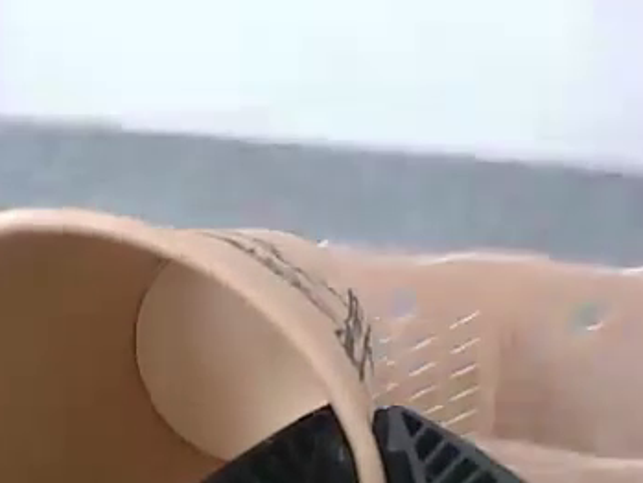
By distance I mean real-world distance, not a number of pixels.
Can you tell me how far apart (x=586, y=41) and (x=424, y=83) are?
0.110m

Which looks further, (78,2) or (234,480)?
(78,2)

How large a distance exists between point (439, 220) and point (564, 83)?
129 mm

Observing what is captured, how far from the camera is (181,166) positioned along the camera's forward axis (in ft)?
1.804

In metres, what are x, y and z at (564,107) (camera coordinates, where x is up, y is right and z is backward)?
(0.089, 0.161, -0.539)

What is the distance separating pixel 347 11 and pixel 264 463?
17.86 inches

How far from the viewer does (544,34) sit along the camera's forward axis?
19.78 inches

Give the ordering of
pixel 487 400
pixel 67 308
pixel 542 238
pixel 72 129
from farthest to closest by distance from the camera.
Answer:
pixel 72 129 → pixel 542 238 → pixel 487 400 → pixel 67 308

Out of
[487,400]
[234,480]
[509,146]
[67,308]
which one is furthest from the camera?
[509,146]

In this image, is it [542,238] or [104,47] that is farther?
[104,47]

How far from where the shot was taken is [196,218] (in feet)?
1.696

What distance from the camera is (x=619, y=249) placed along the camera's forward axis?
1.522 ft

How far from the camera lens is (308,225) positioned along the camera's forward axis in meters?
0.503

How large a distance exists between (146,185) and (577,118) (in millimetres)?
283

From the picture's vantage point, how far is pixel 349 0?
1.709 feet

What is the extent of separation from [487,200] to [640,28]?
0.453 feet

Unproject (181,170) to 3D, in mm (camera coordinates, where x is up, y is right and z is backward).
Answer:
(45, -88, -547)

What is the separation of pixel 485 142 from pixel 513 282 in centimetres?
25.5

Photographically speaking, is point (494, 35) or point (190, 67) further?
point (190, 67)

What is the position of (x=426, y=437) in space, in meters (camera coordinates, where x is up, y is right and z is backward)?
(-0.028, 0.015, -0.119)

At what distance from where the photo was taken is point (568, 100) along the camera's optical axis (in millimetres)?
534

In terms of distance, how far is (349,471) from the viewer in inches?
4.57

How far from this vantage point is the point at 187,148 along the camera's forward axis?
0.561 m
